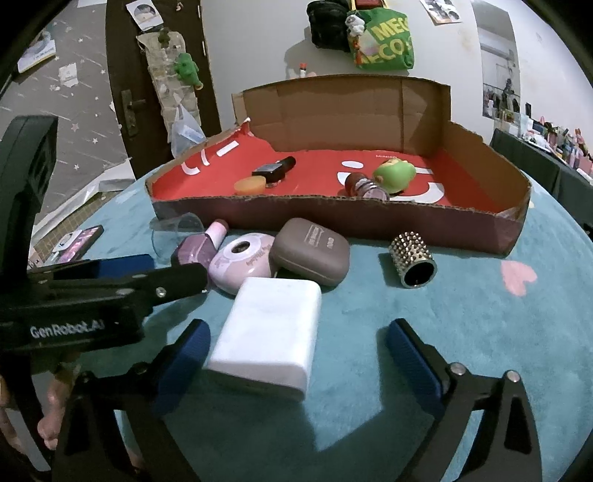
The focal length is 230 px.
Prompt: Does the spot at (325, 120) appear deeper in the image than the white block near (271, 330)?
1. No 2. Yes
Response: 2. Yes

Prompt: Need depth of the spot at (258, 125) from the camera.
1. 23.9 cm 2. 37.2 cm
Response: 2. 37.2 cm

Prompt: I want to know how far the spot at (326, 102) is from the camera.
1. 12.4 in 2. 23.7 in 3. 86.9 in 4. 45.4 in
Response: 1. 12.4 in

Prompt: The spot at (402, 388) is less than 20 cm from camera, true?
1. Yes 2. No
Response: 1. Yes

